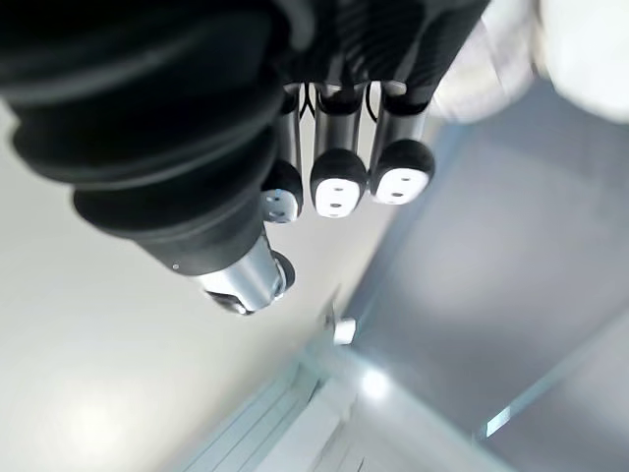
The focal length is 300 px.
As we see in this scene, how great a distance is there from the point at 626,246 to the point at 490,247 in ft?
1.24

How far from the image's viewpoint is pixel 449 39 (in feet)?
0.21

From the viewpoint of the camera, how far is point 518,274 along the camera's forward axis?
1.12m

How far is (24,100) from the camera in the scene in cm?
4.4

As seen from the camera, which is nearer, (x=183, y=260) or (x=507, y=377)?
(x=183, y=260)

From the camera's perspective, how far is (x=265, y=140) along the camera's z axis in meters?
0.07

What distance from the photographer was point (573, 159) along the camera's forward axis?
0.98 meters

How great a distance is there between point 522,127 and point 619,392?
97.5 cm

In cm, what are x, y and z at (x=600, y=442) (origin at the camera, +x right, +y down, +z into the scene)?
(105.2, 70.1, 102.6)

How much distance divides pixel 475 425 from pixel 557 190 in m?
1.00

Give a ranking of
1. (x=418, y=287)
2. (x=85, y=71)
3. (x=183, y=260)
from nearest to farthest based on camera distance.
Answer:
(x=85, y=71), (x=183, y=260), (x=418, y=287)

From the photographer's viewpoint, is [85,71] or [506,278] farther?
[506,278]

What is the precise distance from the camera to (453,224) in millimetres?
1226

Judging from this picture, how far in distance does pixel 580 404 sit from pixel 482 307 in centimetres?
45.4

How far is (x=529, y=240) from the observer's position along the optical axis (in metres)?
1.08

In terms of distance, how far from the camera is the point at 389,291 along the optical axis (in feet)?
4.65

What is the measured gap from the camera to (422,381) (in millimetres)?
1370

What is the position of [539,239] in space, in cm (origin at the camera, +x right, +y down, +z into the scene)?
(83.7, -2.9, 106.6)

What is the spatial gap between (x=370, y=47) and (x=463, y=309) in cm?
137.4

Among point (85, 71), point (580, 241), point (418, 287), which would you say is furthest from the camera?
point (418, 287)

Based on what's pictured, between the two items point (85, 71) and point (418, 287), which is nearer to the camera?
point (85, 71)

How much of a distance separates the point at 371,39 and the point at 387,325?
149.1cm

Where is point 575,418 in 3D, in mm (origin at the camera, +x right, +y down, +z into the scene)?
(983, 625, 1063)
